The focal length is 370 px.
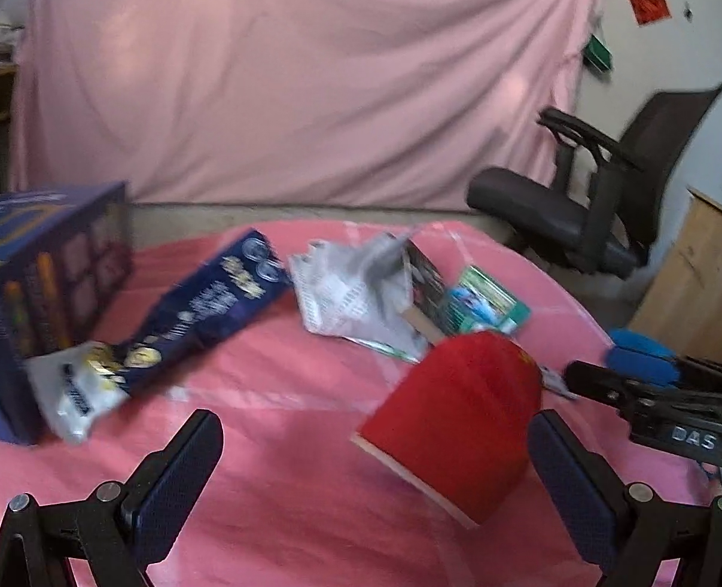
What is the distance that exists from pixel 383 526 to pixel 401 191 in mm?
1137

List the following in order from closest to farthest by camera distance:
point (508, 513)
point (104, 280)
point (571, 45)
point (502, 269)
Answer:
point (508, 513) < point (104, 280) < point (502, 269) < point (571, 45)

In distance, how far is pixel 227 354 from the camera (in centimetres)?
17.6

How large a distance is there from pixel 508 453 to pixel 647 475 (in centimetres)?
12.4

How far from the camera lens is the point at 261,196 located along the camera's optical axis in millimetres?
1098

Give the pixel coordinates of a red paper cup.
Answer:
[460, 414]

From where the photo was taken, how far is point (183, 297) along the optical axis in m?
0.18

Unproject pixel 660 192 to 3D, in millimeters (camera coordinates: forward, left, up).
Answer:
(536, -600, 212)

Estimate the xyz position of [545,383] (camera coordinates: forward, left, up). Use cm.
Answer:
(20.1, -11.4, -5.5)

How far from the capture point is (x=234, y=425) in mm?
143

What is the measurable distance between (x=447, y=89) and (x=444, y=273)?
95.3 cm

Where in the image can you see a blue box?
(6, 295)

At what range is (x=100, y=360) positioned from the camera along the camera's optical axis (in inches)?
5.08

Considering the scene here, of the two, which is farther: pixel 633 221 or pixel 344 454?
pixel 633 221

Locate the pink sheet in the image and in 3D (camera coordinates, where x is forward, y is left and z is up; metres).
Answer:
(299,73), at (0.916, 0.181, 0.636)

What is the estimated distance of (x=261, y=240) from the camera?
0.20 metres

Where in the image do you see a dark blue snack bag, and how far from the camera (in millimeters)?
(203, 313), 177 millimeters

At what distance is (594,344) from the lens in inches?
9.99

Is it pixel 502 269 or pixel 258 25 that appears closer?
pixel 502 269

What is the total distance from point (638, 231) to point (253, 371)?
91.1 centimetres

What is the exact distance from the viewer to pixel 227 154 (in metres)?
1.00
